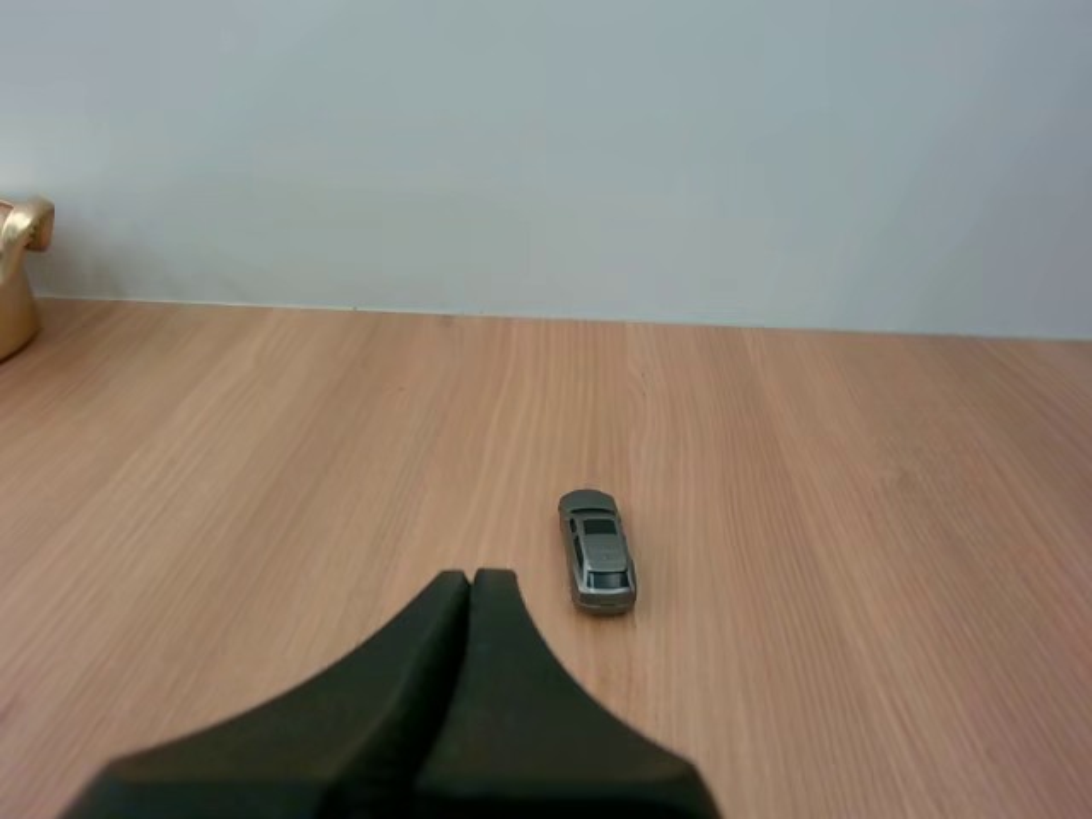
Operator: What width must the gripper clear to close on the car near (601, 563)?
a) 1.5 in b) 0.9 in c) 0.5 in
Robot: b
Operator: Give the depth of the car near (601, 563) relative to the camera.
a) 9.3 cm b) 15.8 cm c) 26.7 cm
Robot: c
